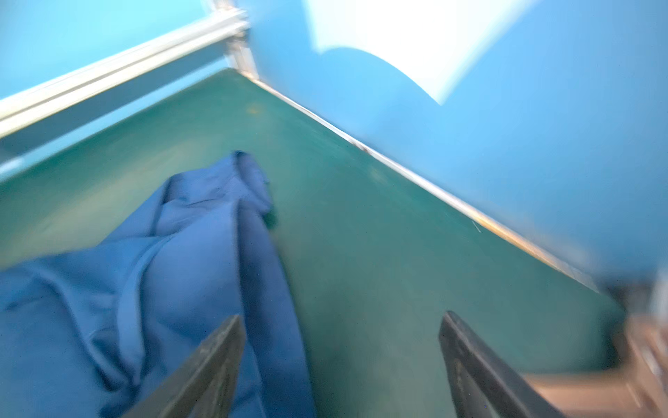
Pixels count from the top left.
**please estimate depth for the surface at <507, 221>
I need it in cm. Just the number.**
26.9

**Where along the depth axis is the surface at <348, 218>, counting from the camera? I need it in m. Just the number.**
0.282

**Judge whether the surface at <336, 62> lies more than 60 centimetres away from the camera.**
No.

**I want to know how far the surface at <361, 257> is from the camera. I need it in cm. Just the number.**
25.5

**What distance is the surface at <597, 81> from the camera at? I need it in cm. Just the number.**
15.3

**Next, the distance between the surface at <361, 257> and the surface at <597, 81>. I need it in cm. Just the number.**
22.0

